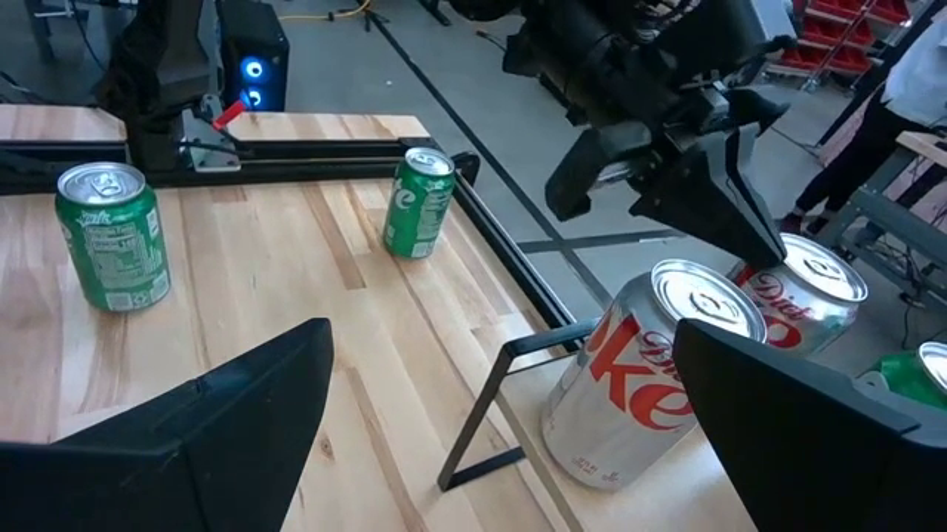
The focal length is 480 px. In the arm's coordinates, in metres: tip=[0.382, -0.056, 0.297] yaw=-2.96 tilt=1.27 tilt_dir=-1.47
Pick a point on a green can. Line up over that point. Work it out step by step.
Green can: pixel (107, 201)
Going straight down, the gripper lands: below the image
Offset right in the image: about -0.246 m
Offset up in the image: about 0.225 m
Image right, in the arm's axes = (cos(yaw), sin(yaw)) = (cos(-2.96), sin(-2.96)) = (-0.984, -0.181)
Image up, in the arm's axes = (-sin(yaw), cos(yaw)) = (0.181, -0.984)
Move = offset right * image right + offset up * image up = -0.246 * (-0.984, -0.181) + 0.225 * (0.181, -0.984) = (0.283, -0.177) m
Target = tip + move = (0.382, -0.056) + (0.283, -0.177) = (0.665, -0.233) m
Distance to move = sqrt(0.283^2 + (-0.177)^2) = 0.334 m
Lined up to begin with (within 0.02 m)? 0.334 >= 0.02, so no
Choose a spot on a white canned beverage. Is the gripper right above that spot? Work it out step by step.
White canned beverage: pixel (616, 411)
Going straight down, the gripper lands: below the image
Offset right in the image: about 0.081 m
Offset up in the image: about 0.057 m
Image right, in the arm's axes = (cos(yaw), sin(yaw)) = (cos(-2.96), sin(-2.96)) = (-0.984, -0.181)
Image up, in the arm's axes = (-sin(yaw), cos(yaw)) = (0.181, -0.984)
Move = offset right * image right + offset up * image up = 0.081 * (-0.984, -0.181) + 0.057 * (0.181, -0.984) = (-0.069, -0.071) m
Target = tip + move = (0.382, -0.056) + (-0.069, -0.071) = (0.313, -0.127) m
Distance to move = sqrt((-0.069)^2 + (-0.071)^2) = 0.099 m
Lined up (within 0.02 m)? 0.099 >= 0.02, so no
